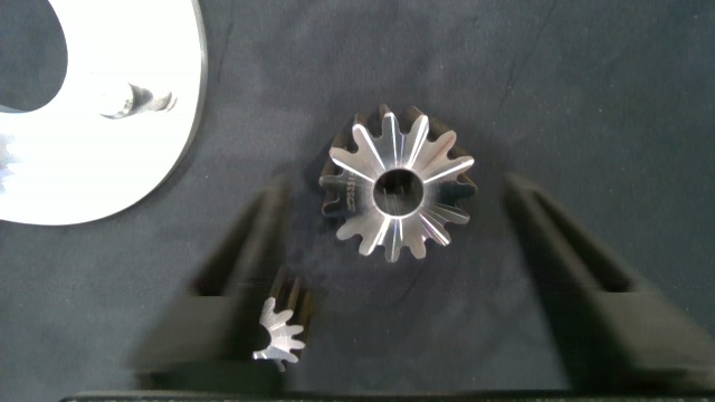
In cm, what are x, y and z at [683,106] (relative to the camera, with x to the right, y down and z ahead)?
(12.0, -3.6, 13.5)

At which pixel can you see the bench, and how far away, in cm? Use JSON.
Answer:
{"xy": [626, 67], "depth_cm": 13.1}

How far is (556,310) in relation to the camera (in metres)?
0.091

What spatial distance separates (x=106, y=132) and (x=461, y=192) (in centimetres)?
13.0

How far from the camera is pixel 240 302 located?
0.076 meters

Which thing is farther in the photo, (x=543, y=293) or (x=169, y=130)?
(x=169, y=130)

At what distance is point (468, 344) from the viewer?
17.5 centimetres

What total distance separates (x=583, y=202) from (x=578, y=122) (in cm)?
3.4

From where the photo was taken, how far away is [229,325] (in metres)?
0.071

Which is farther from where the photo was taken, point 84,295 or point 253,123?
point 84,295

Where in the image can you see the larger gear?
[398, 183]

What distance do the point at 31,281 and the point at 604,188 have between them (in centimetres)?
25.2

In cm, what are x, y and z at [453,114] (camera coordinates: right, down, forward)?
(3.4, -3.3, 13.6)

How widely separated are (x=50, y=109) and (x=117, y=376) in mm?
133

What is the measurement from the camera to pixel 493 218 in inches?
5.96

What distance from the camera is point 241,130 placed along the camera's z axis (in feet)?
0.454

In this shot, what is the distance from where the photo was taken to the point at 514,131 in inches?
5.45

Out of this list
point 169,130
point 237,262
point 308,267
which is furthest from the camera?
point 308,267

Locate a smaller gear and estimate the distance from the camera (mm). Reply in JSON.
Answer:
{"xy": [279, 328], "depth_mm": 142}

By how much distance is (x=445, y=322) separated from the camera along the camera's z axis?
17.0 centimetres
